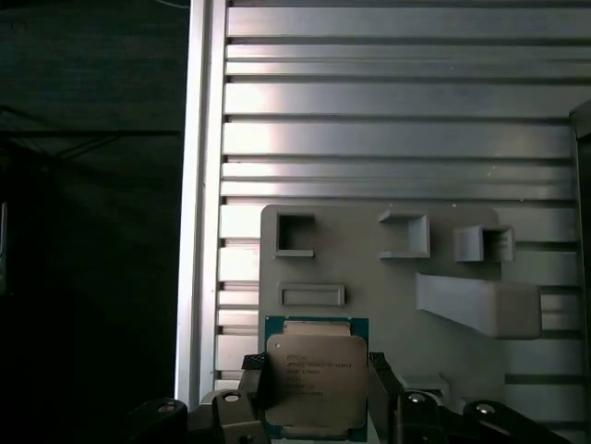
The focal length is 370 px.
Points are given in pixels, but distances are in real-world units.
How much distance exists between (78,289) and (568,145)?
51.38 inches

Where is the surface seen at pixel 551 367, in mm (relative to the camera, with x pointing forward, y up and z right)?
(325, -127, 231)

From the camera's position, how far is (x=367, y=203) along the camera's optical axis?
1.128 feet

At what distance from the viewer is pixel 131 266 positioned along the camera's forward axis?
1.190 m

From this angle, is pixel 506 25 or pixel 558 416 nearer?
pixel 558 416

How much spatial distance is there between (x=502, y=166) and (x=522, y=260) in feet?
0.292

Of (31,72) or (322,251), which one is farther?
(31,72)

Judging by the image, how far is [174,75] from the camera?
4.114 feet

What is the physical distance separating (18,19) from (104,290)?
102.0 centimetres

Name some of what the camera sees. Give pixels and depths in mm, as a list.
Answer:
- cpu (314, 375): 152 mm
- grey fixture plate (369, 278): 329 mm

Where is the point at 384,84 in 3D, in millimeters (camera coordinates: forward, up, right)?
(354, 137, 88)

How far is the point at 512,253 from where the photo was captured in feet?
0.955

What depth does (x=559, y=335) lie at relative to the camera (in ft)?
1.074

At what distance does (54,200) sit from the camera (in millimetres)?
1210

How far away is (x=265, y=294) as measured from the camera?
0.329 metres

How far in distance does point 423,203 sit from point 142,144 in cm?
111.6

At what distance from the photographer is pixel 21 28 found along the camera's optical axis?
1292 millimetres
